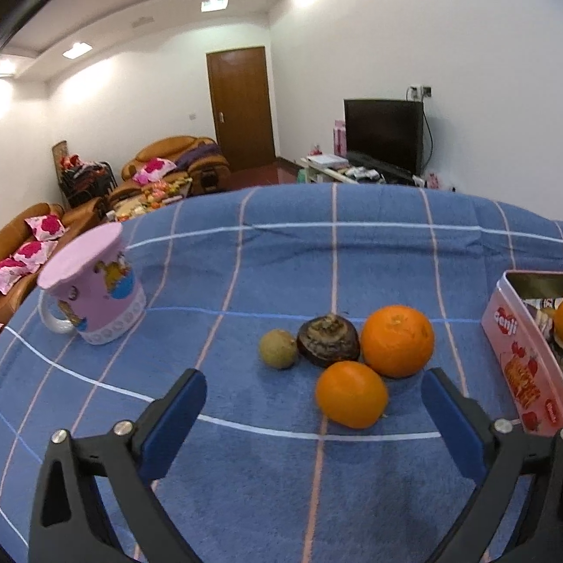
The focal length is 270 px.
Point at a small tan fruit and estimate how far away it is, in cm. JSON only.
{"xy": [279, 355], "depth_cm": 15.9}
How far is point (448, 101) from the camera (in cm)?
99.7
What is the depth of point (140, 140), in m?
2.74
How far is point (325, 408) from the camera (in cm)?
12.9
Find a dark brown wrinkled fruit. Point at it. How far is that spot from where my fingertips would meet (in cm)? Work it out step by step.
Where the fingertips would meet: pixel (312, 365), depth: about 13.1 cm
Dark brown wrinkled fruit: pixel (328, 341), depth: about 16.1 cm
Forward = object depth - fingertip depth = 16.1 - 13.1 = 3.0 cm
Right of the fingertips: about 1.0 cm
Down from the fingertips: about -0.7 cm
Total distance = sqrt(forward^2 + right^2 + down^2) = sqrt(3.0^2 + 1.0^2 + (-0.7)^2) = 3.2 cm
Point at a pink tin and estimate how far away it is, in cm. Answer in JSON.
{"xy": [518, 360], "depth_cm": 13.4}
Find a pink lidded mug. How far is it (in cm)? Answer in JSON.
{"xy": [92, 288], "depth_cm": 16.0}
